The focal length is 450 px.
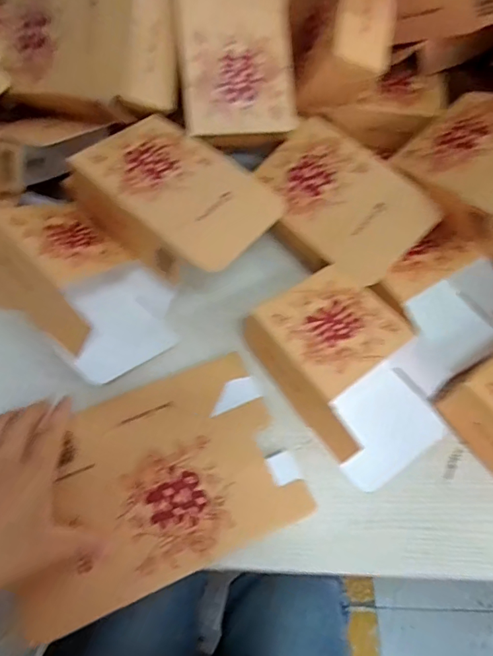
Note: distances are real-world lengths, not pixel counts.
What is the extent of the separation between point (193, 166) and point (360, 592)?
0.926 m

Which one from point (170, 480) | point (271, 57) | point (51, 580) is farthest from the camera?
point (271, 57)

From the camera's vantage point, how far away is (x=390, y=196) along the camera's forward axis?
40.4 cm

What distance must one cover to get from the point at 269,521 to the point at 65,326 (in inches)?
8.85

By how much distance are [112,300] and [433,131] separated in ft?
1.095

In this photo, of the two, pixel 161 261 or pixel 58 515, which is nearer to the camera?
pixel 58 515

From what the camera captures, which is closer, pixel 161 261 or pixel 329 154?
pixel 161 261

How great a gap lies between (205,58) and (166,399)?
312mm

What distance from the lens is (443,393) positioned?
374mm

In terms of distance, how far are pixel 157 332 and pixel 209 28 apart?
28.4 cm

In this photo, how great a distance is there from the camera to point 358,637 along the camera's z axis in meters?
0.878

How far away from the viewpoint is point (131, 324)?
0.424 metres

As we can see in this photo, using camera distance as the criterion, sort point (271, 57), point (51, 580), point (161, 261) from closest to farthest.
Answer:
point (51, 580) < point (161, 261) < point (271, 57)

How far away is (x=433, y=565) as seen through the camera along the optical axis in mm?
339

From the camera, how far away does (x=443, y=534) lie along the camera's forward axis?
1.133ft

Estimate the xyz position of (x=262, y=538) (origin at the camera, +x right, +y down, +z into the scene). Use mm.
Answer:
(12, 153, 324)

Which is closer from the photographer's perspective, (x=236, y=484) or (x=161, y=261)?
(x=236, y=484)

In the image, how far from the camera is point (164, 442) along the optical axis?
358 mm

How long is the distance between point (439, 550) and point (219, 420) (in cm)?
19.7

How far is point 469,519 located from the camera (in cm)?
35.0

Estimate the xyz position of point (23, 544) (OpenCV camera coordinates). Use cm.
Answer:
(-14.1, 13.8, 28.2)

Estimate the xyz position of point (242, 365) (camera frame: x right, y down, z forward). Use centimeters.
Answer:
(-0.3, 3.3, 39.8)

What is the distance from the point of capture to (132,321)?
42.4 centimetres
